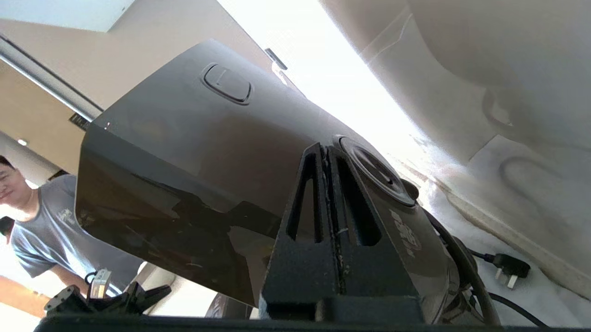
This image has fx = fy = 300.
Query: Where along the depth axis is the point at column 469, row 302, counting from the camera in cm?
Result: As far as I can tell, the point at column 469, row 302 is 26.2 cm from the camera.
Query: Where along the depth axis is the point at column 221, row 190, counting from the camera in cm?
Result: As far as I can tell, the point at column 221, row 190 is 12.4 cm from the camera.
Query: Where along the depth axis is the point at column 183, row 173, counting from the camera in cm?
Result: As far as I can tell, the point at column 183, row 173 is 11.9 cm from the camera.
